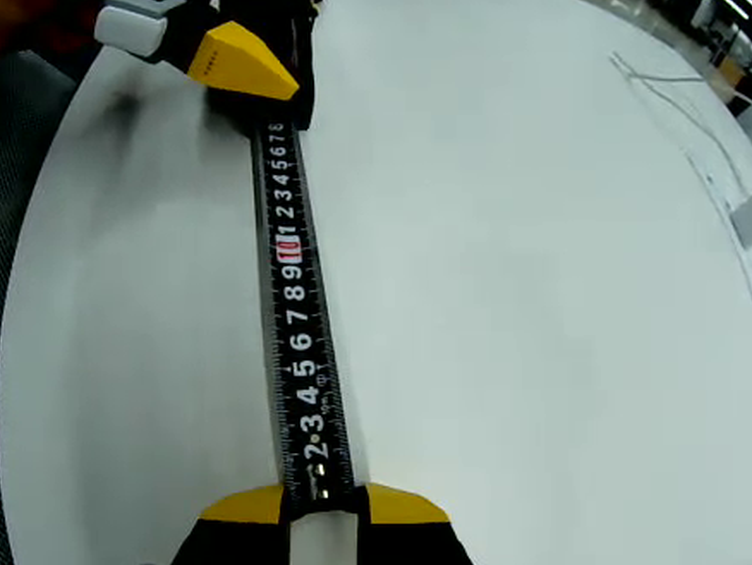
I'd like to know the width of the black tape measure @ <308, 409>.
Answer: 2.0 cm
